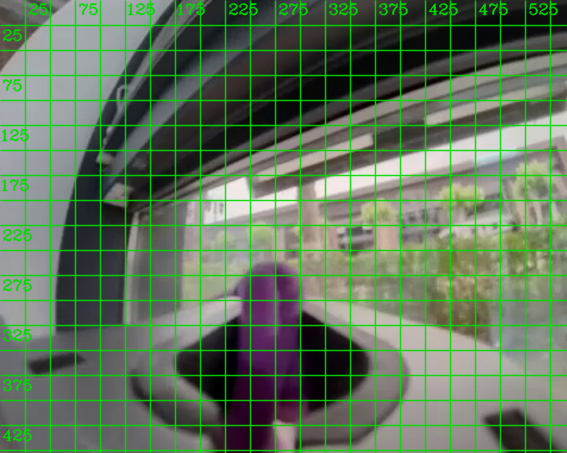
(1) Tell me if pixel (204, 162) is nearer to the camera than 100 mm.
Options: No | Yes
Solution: No
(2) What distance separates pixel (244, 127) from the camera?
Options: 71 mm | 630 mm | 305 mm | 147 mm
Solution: 147 mm
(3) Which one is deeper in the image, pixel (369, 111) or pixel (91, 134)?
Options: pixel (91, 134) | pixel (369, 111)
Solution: pixel (91, 134)
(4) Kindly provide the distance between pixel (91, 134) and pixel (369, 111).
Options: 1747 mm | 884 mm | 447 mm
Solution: 447 mm
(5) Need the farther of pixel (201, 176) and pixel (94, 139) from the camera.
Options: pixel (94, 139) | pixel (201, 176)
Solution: pixel (94, 139)
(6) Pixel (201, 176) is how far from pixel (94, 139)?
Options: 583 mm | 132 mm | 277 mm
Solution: 277 mm
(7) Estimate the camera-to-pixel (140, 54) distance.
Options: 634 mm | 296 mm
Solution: 296 mm
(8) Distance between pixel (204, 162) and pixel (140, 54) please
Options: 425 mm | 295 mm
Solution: 425 mm
